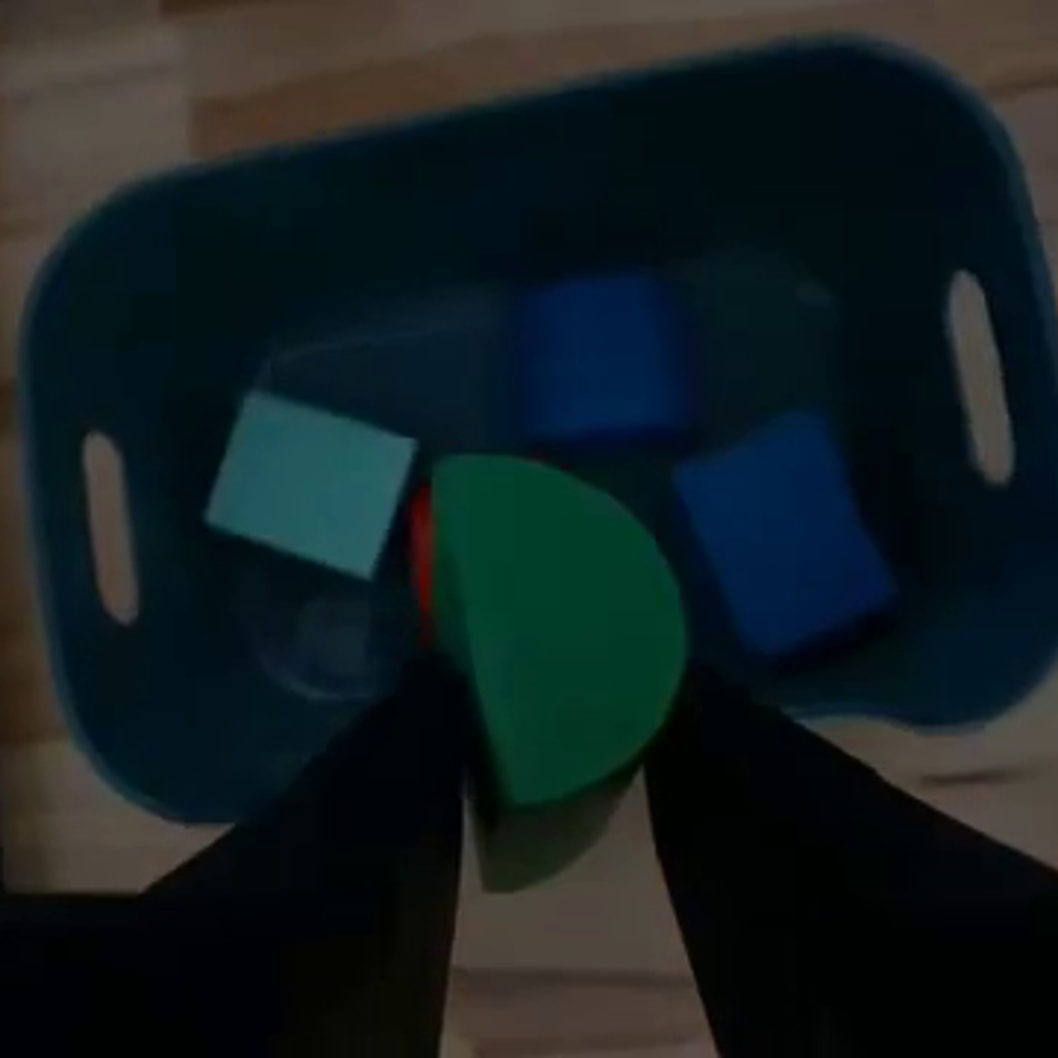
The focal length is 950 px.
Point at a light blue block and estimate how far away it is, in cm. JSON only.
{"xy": [312, 486], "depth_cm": 18.5}
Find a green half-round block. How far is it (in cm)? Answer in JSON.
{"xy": [542, 630], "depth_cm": 8.4}
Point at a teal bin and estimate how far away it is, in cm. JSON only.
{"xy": [968, 630], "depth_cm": 14.9}
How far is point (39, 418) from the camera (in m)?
0.155
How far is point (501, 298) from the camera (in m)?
0.195
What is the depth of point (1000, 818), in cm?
18.7
